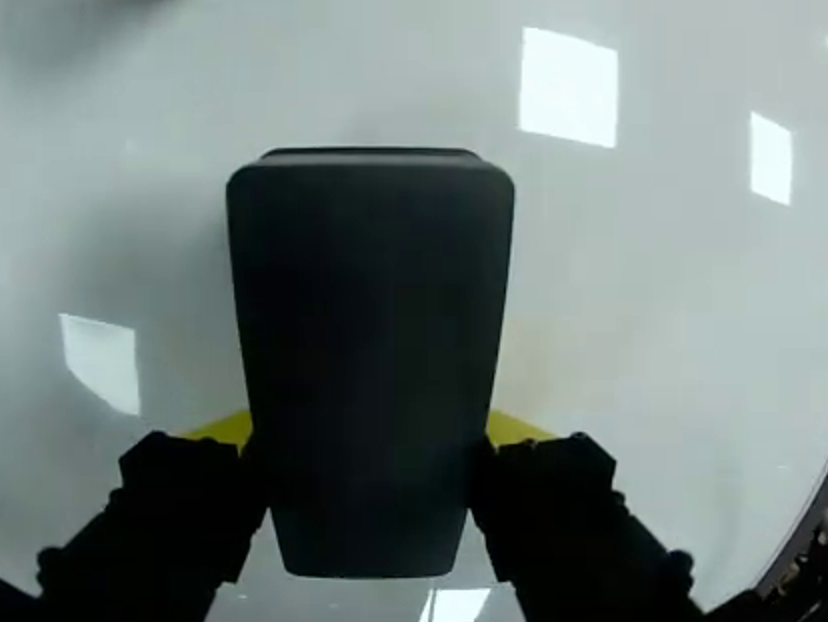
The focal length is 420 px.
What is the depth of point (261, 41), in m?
0.106
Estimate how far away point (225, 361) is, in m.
0.119
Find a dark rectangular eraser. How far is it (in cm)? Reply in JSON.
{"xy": [367, 251], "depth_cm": 7.0}
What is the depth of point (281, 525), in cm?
9.0
